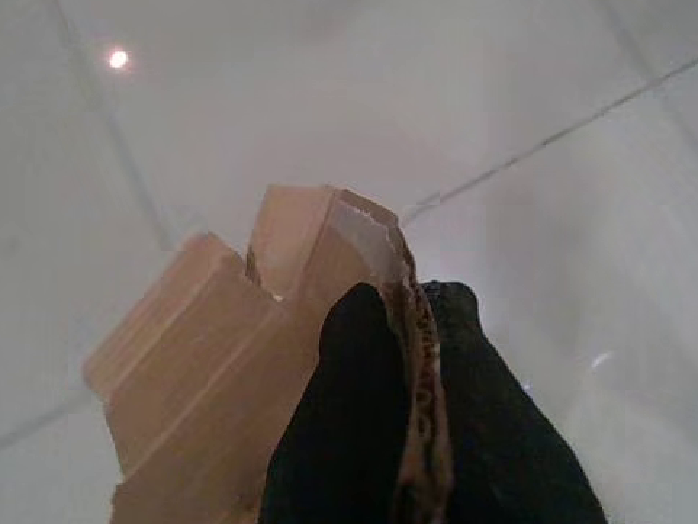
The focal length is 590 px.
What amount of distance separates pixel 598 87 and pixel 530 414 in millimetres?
641

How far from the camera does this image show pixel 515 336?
0.616m

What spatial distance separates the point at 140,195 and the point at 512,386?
71.5 cm

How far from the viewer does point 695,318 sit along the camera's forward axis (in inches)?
23.33

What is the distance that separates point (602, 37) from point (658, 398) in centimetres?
38.5

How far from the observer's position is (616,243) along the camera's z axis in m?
0.609

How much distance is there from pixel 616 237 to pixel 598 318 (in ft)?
0.283

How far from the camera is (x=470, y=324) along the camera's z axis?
9.6 centimetres

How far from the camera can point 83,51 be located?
77.4 centimetres

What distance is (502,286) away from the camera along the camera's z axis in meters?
0.622

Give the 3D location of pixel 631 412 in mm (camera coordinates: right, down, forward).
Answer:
(286, 153, 590)

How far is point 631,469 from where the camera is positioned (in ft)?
1.922

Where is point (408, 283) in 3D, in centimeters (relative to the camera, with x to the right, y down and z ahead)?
(0.8, 0.3, 7.9)

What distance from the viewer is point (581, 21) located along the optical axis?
2.103ft

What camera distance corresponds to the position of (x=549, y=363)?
0.607 m

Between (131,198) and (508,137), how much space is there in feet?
1.491

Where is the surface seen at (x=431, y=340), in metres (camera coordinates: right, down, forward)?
(0.010, 0.009, 0.068)
